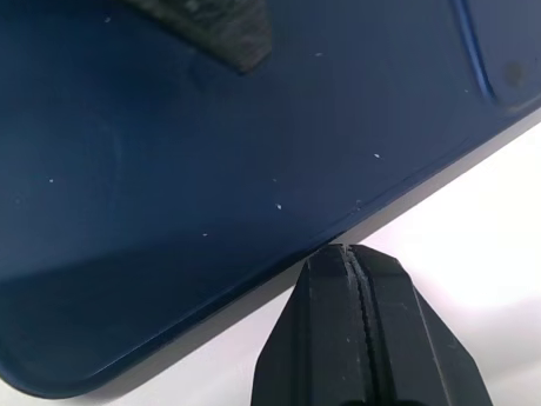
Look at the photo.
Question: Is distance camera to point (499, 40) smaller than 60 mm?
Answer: nope

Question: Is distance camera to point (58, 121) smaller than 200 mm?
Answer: yep

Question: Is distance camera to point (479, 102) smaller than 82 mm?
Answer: nope

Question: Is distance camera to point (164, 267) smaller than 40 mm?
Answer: nope

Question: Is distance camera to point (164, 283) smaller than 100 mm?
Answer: yep

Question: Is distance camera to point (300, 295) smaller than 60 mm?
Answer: nope

